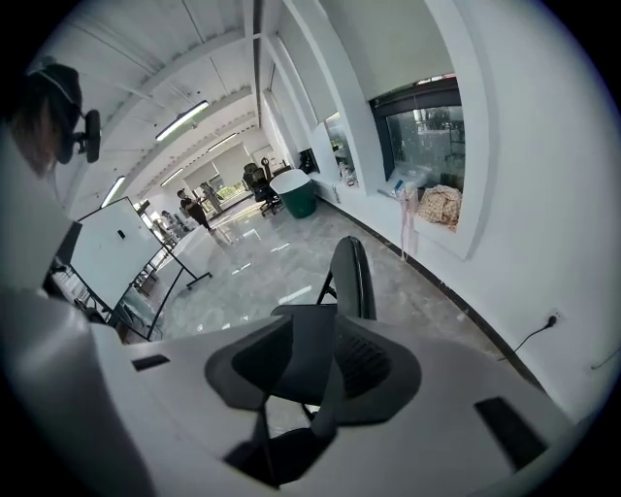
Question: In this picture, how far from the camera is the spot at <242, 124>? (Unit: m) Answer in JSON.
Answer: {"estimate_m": 3.44}

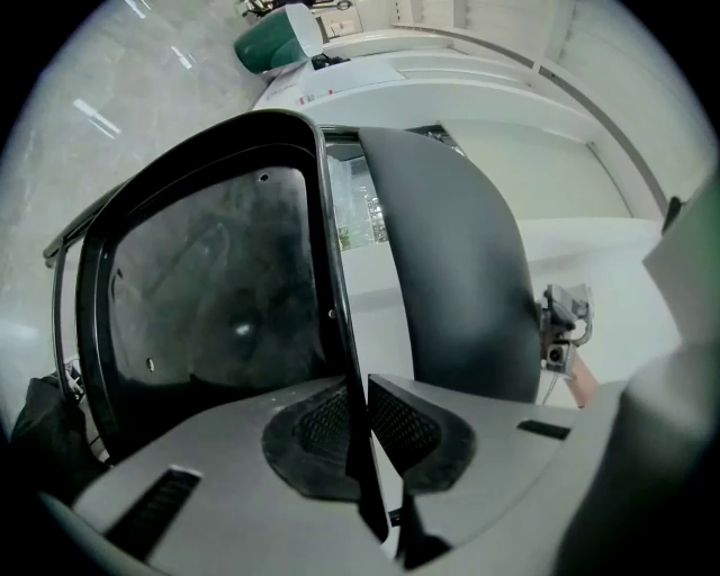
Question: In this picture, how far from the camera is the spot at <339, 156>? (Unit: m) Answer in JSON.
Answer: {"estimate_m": 0.83}

